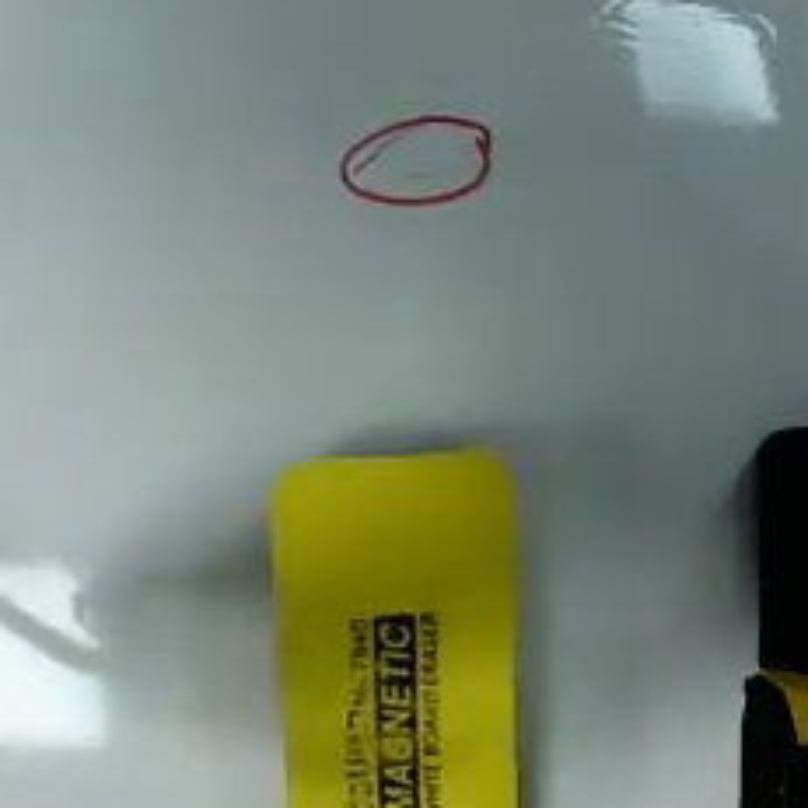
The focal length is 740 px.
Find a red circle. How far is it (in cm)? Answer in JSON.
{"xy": [372, 141], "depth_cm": 18.5}
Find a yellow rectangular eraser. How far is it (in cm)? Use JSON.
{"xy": [397, 543], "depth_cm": 14.3}
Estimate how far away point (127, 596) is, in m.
0.165
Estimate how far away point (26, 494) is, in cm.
16.9
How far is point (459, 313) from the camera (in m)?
0.178
